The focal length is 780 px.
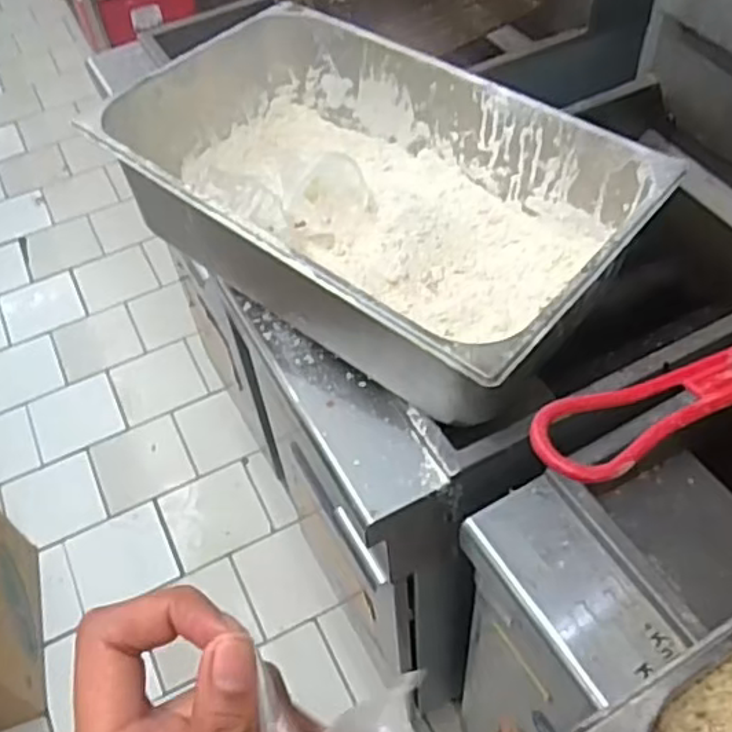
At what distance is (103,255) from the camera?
2020mm

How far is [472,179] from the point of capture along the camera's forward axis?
33.95 inches

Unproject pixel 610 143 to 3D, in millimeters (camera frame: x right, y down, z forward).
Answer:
(229, -208, 732)

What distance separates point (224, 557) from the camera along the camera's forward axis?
156.0 cm

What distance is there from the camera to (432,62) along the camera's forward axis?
80.8 centimetres

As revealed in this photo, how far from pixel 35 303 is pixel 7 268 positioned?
0.483 ft

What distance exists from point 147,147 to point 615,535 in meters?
0.609

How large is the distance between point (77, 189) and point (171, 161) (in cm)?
145.6

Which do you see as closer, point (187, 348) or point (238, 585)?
point (238, 585)

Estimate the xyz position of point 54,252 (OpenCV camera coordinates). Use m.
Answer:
(-0.813, -0.296, 2.041)

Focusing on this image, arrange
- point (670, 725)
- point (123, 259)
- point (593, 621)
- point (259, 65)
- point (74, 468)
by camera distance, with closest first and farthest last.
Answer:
point (670, 725)
point (593, 621)
point (259, 65)
point (74, 468)
point (123, 259)

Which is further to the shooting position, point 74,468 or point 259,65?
point 74,468

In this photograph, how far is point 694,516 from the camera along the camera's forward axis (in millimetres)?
727

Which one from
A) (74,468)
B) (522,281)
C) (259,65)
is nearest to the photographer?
(522,281)

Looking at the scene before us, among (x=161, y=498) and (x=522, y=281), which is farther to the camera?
(x=161, y=498)

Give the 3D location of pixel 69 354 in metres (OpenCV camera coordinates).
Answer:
(-0.707, -0.028, 1.863)

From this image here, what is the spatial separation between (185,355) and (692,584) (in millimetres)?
1347

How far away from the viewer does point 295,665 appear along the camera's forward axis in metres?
1.441

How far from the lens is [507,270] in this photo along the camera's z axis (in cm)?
82.2

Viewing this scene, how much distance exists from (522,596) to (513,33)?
899 millimetres

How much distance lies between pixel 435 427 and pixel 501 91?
34.3cm

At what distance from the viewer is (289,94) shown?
3.113 feet

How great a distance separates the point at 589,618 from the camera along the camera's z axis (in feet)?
1.977
